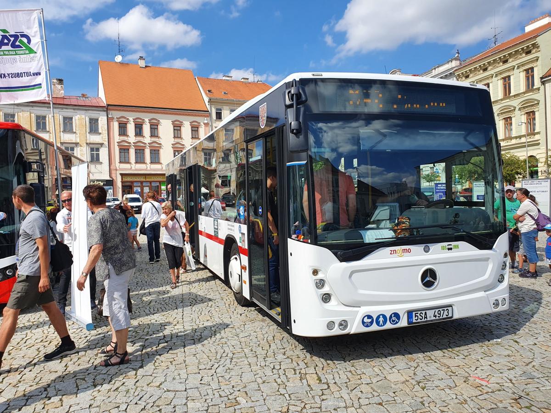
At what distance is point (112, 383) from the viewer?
4.48 meters

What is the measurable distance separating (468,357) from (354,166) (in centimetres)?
242

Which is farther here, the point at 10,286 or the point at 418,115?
the point at 10,286

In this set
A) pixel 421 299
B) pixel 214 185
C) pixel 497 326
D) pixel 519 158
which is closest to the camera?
pixel 421 299

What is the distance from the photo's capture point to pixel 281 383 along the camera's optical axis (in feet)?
14.3

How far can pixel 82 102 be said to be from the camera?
4972 centimetres

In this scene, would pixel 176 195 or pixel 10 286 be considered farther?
pixel 176 195

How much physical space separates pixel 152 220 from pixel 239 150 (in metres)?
6.16

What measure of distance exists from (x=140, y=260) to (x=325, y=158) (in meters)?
9.69

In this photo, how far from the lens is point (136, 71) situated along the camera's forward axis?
57.3 meters

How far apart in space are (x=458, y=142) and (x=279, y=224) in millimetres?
2261

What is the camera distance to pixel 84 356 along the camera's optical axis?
17.3 feet

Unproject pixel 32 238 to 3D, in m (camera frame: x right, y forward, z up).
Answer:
(-2.66, 4.90, -0.35)

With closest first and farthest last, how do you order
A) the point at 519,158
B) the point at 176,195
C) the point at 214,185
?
the point at 214,185 → the point at 176,195 → the point at 519,158

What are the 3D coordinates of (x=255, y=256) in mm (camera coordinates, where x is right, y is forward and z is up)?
(-285, 6238, -691)

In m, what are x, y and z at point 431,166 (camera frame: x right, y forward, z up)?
(1.76, 5.03, 0.45)

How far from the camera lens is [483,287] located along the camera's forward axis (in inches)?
201

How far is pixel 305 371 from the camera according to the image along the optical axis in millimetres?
4617

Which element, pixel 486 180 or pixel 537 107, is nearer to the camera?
pixel 486 180

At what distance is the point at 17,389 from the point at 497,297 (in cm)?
524

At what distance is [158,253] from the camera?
1255cm

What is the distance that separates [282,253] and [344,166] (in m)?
1.23

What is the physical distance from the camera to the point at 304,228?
4637 millimetres
